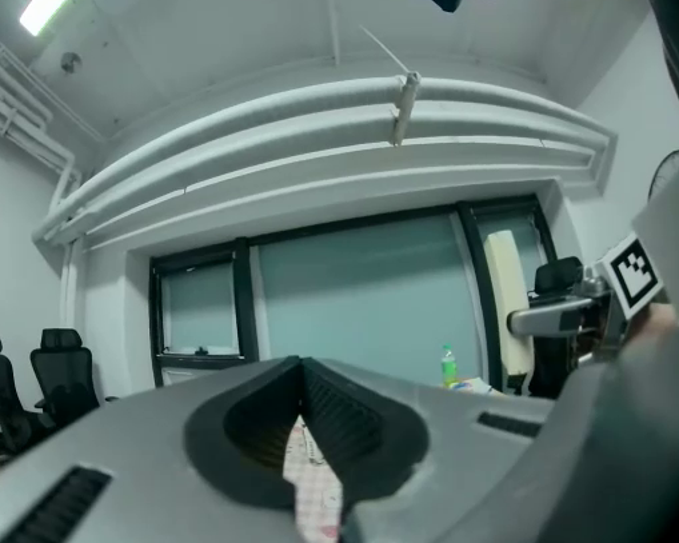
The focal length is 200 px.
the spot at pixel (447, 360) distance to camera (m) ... 0.80
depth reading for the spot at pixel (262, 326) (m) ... 1.33
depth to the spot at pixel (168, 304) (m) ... 1.33
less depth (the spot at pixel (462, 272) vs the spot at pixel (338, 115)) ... spot at pixel (338, 115)
